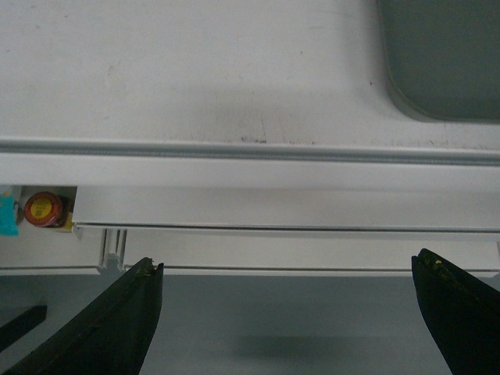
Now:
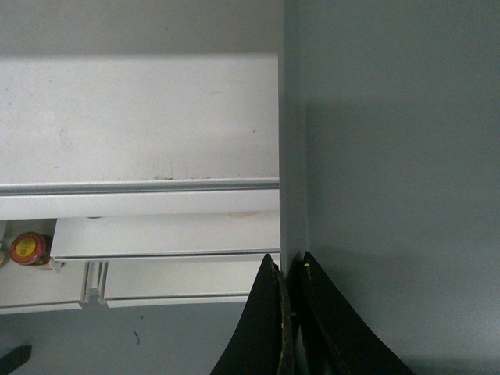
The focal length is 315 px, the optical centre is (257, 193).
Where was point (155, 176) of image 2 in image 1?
[242, 138]
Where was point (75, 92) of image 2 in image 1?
[125, 17]
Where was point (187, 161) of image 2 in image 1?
[284, 118]
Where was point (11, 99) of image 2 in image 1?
[40, 22]
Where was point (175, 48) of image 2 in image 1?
out of view
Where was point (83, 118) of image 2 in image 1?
[138, 52]
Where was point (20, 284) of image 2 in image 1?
[35, 246]
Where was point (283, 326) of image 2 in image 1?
on the gripper
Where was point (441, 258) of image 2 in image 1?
out of view
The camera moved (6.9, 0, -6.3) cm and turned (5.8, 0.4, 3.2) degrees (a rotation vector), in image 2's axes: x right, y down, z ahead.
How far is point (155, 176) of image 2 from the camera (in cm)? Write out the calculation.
Match in image 1: (242, 138)
Lens distortion: small
With the camera's turn undone = (242, 138) rotated by (-5.8, -0.4, -3.2) degrees = (238, 171)
Disparity in x = 238 - 155 = 83 px
Pixels from centre = 238 - 257 = -19 px
Depth = (focal length × move right - pixels from centre × move ahead) / disparity = (315 × 6.9 - (-19) × (-6.3)) / 83 = (2173.5 - 119.7) / 83 = 2053.8 / 83 = 24.7 cm
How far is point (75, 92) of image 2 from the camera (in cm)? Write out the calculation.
Match in image 1: (125, 17)
Lens distortion: small
With the camera's turn undone = (125, 17) rotated by (-5.8, -0.4, -3.2) degrees = (120, 63)
Disparity in x = 120 - 75 = 45 px
Pixels from centre = 120 - 257 = -137 px
Depth = (focal length × move right - pixels from centre × move ahead) / disparity = (315 × 6.9 - (-137) × (-6.3)) / 45 = (2173.5 - 863.1) / 45 = 1310.4 / 45 = 29.1 cm
